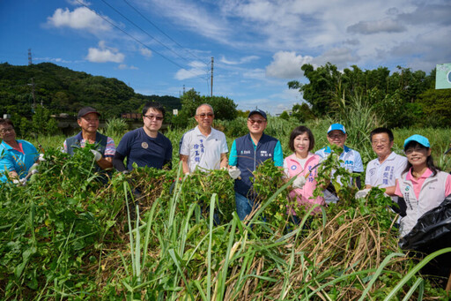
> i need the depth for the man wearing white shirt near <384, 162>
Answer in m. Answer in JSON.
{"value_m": 2.83}
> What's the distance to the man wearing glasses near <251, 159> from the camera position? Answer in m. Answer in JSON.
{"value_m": 2.81}
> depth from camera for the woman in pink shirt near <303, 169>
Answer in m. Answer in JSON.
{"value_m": 2.58}
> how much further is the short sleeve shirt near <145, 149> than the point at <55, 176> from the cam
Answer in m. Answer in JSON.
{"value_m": 0.80}
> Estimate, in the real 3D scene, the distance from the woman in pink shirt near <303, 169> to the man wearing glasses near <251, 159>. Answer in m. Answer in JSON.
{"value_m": 0.50}
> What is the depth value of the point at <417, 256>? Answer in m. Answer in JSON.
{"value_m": 1.66}
